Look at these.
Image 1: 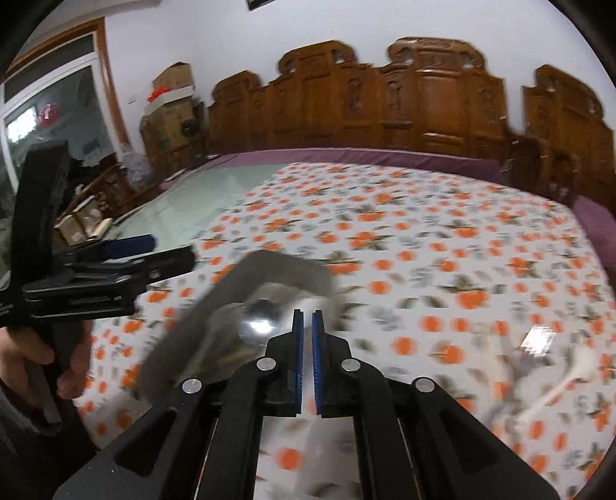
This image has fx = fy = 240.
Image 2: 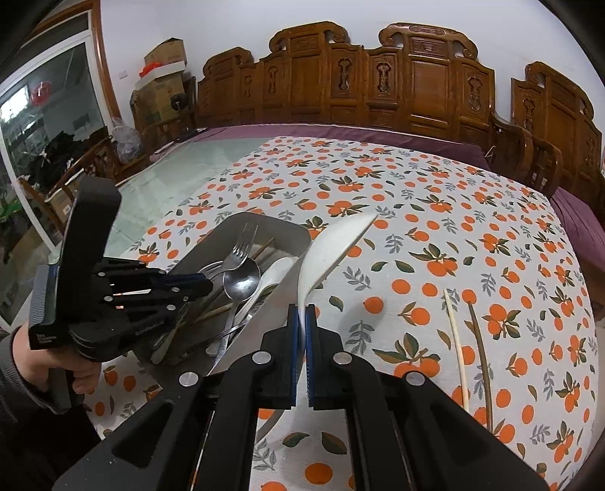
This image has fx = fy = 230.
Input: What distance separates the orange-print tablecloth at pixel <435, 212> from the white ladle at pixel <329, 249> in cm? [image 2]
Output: About 29.6 cm apart.
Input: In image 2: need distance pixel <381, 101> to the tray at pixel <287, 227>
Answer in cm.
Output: They're about 112.8 cm apart.
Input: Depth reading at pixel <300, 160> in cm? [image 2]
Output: Around 51.8 cm.
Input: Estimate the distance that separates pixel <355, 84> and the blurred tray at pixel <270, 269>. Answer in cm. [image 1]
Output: I get 123.8 cm.
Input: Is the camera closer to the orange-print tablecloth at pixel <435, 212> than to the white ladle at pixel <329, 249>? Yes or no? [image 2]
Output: no
